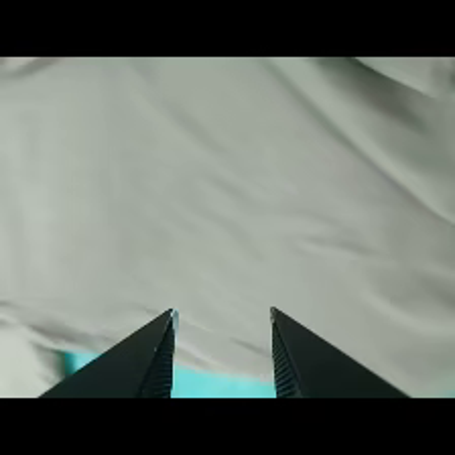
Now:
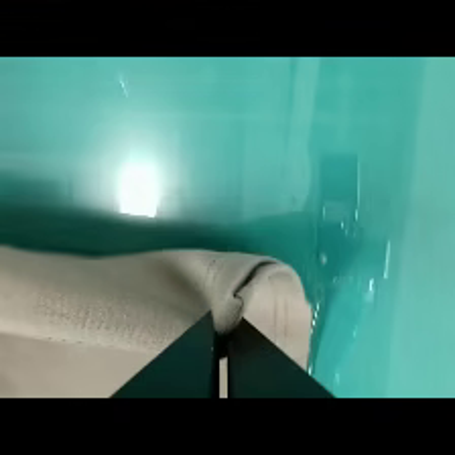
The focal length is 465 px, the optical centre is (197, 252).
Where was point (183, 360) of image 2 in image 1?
on the gripper
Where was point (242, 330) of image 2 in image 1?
on the gripper
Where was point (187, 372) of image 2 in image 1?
on the gripper
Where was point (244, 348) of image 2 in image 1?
on the gripper
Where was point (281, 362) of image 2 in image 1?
on the gripper
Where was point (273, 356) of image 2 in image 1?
on the gripper
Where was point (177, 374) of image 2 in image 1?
on the gripper
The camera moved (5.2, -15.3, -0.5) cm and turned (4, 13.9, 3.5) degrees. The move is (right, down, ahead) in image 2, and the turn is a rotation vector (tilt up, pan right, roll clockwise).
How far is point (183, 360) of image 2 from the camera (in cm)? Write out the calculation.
Match in image 1: it moves with the camera, so can't triangulate
Estimated depth ≈ 12.3 cm
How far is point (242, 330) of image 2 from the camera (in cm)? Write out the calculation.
Match in image 1: it moves with the camera, so can't triangulate
Estimated depth ≈ 14.4 cm
